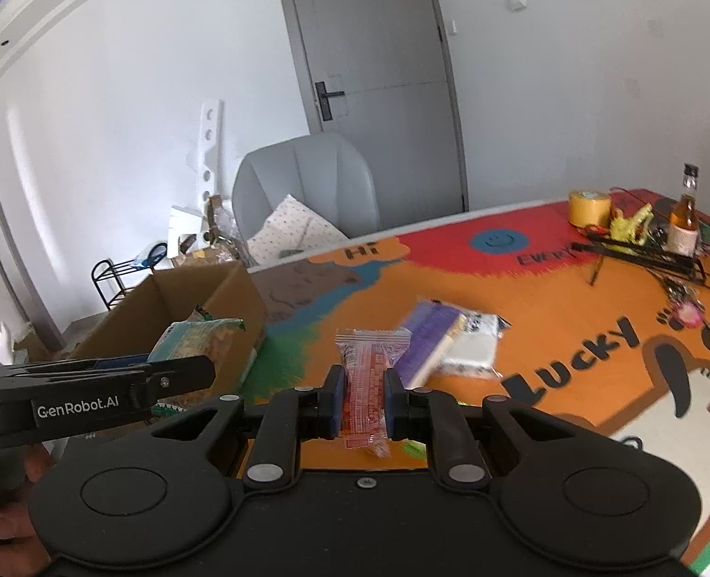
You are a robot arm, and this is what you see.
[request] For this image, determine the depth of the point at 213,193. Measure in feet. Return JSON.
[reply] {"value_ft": 5.9}
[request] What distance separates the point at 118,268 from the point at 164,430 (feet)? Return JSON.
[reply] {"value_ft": 8.3}
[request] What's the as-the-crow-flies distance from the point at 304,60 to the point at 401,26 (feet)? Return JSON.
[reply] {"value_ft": 1.9}
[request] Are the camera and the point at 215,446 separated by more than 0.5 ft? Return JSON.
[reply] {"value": false}
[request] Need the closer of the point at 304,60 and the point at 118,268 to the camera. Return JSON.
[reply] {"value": "point at 304,60"}
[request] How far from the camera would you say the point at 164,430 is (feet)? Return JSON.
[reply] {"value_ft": 0.2}
